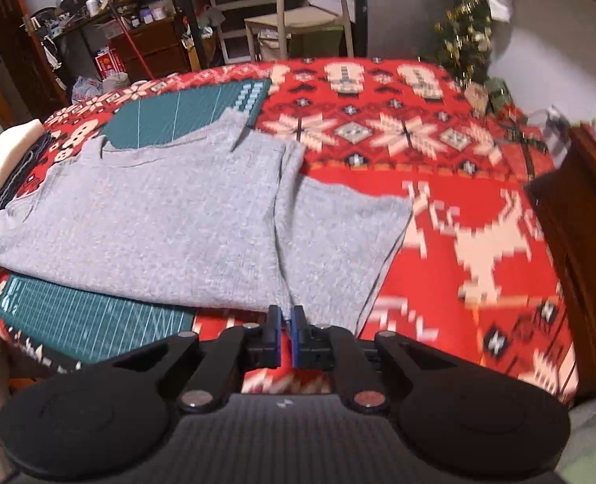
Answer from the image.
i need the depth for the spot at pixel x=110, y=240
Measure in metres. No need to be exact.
0.26 m

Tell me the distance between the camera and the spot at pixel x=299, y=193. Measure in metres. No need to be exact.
0.26 m

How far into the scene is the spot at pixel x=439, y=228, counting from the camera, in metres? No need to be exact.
0.23 m

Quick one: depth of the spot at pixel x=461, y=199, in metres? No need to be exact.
0.25 m

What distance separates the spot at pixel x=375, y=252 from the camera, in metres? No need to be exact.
0.22 m

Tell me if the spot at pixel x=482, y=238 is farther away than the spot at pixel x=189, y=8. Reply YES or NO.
NO

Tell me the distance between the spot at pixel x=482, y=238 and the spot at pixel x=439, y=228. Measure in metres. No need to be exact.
0.04 m

